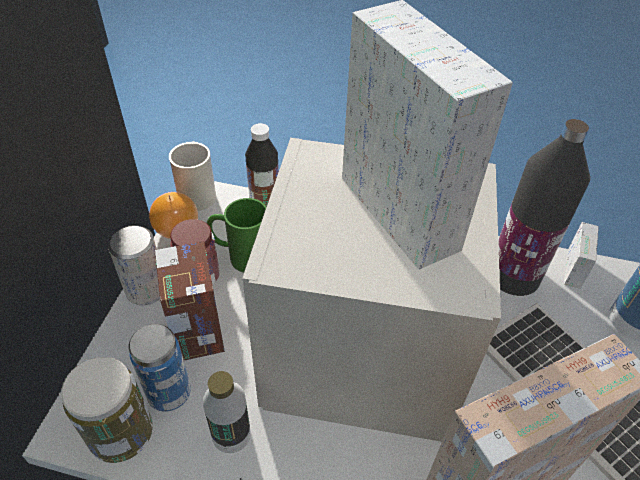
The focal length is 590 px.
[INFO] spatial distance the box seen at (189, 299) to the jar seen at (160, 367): 0.09 m
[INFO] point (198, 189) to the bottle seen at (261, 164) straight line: 0.14 m
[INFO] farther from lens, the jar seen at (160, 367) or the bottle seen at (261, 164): the bottle
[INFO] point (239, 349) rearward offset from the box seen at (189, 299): 0.12 m
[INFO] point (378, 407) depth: 0.76 m
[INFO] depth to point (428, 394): 0.71 m
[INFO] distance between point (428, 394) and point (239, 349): 0.31 m
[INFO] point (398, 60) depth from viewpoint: 0.52 m
